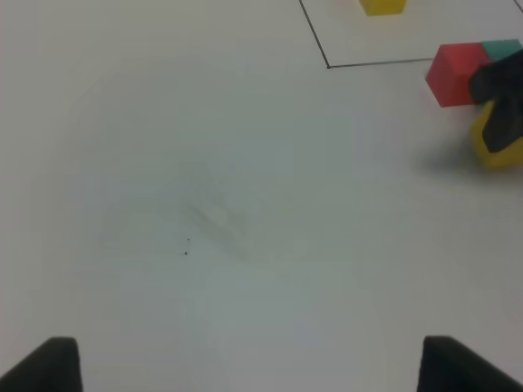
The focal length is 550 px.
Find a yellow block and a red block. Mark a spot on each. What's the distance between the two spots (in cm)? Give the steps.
Yellow block: at (498, 154), depth ≈ 45.7 cm
Red block: at (455, 73), depth ≈ 47.8 cm
Gap in the image plane ≈ 7.7 cm
Depth gap = 47.8 − 45.7 = 2.1 cm
Distance = √(gap in the image plane² + depth gap²) = √(7.7² + 2.1²) = 8.0 cm
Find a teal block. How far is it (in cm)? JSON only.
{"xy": [500, 50], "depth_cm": 49.3}
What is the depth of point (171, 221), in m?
0.410
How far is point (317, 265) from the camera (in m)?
0.398
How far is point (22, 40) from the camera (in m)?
0.508
